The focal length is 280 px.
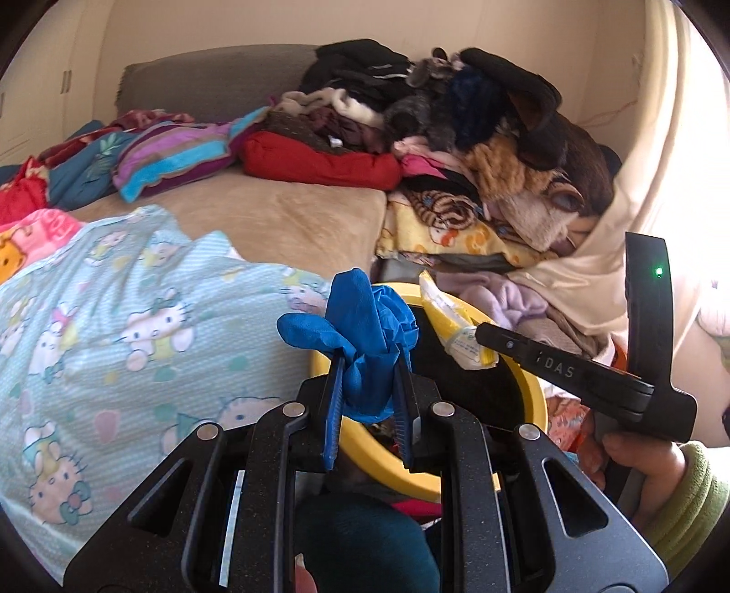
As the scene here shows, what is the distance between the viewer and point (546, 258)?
0.791 metres

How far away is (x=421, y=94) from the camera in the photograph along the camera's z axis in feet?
2.528

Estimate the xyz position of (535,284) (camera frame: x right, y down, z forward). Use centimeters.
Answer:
(48.8, -1.6, 69.8)

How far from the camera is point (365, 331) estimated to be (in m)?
0.110

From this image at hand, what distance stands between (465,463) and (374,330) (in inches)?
2.54

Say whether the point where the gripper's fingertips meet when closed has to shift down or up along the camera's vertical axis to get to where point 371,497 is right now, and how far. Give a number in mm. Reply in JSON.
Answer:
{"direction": "down", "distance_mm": 135}

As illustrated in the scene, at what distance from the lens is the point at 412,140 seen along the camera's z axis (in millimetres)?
807

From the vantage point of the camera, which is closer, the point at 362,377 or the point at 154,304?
the point at 362,377

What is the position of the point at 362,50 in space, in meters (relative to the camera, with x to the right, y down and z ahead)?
(-0.007, -0.973, 0.828)

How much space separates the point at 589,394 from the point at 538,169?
0.824 meters

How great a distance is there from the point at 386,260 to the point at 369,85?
625 mm

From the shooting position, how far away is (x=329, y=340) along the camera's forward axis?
107 millimetres

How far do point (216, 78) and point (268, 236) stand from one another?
1.446m

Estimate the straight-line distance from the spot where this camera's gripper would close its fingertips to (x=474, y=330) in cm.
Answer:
13.6

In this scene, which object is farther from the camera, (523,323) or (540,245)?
(540,245)

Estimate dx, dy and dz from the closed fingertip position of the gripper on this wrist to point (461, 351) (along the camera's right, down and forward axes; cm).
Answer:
(8.4, 1.8, 9.8)

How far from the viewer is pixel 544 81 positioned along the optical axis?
54.3 centimetres

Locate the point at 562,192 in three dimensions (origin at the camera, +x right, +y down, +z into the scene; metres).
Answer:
(0.603, -0.299, 0.663)

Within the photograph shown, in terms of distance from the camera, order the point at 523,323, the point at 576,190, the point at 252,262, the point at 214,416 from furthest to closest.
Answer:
the point at 576,190, the point at 523,323, the point at 252,262, the point at 214,416

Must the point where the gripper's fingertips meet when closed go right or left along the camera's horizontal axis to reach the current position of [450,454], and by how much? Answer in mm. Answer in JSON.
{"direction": "right", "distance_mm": 21}

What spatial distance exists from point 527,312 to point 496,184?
0.388 metres

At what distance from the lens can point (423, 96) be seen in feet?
2.513

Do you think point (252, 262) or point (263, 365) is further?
point (252, 262)

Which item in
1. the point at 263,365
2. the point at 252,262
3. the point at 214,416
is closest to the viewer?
the point at 214,416

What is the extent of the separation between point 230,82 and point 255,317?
1570 mm

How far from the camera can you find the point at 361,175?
0.808 m

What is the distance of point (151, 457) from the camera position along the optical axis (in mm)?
147
